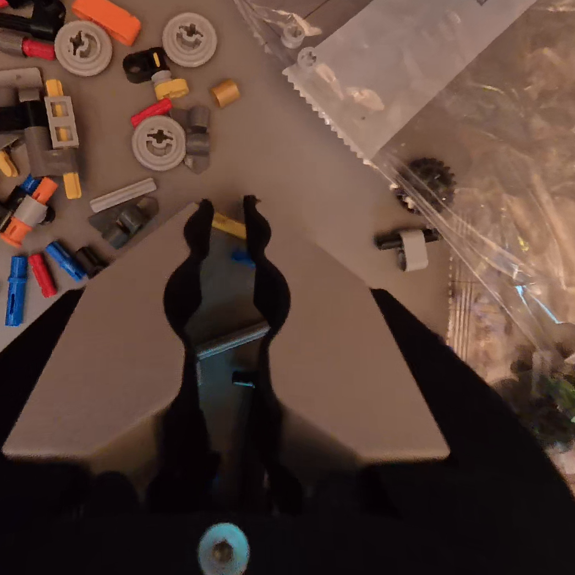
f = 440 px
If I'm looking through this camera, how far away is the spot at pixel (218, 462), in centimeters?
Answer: 16.5 cm.
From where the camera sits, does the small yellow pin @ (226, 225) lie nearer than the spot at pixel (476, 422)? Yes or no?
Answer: No.
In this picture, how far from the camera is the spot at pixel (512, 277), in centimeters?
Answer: 17.4 cm.
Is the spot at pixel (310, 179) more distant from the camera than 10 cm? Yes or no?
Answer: Yes.
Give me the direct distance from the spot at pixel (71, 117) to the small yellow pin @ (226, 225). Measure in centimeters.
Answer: 6.2 cm.
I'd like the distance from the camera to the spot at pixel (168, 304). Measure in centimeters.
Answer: 9.0 cm.
